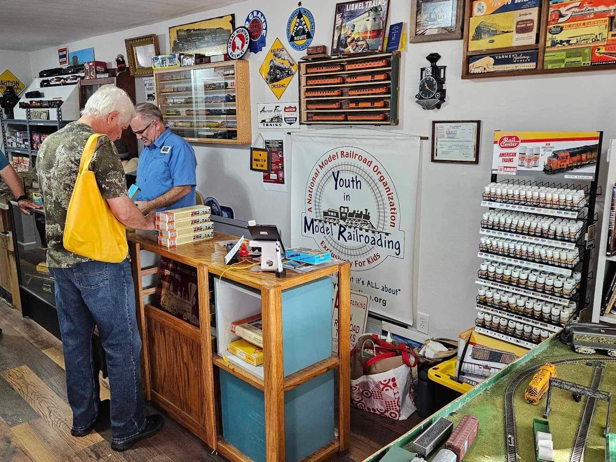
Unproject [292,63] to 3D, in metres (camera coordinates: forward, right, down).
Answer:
(3.94, -0.12, -1.27)

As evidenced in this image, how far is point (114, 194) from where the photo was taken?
2.40 meters

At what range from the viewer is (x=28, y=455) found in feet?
8.78

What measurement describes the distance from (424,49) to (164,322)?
2202 millimetres

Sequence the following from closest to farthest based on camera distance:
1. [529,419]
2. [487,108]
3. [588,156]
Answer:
[529,419]
[588,156]
[487,108]

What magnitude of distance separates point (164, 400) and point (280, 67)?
254 centimetres

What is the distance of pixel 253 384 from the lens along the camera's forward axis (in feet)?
7.76

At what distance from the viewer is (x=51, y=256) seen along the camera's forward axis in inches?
100

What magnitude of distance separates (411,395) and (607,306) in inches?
48.2

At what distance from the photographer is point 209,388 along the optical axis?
2.62 m

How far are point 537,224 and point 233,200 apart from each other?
2.90 m

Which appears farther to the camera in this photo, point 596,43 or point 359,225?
point 359,225

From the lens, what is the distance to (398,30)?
10.6 feet

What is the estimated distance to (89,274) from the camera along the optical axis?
2525 millimetres

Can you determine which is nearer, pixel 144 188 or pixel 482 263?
pixel 482 263

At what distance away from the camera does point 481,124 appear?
2.97m

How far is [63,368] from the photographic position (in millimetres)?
3577

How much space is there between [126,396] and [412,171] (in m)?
2.12

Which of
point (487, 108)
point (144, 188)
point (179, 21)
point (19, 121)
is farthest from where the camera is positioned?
point (19, 121)

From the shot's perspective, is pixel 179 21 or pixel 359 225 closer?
pixel 359 225

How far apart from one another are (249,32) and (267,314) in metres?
2.82

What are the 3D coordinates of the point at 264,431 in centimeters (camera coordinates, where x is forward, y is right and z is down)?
(245, -21, 95)

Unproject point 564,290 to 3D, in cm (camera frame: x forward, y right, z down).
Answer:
(243, 118, 27)
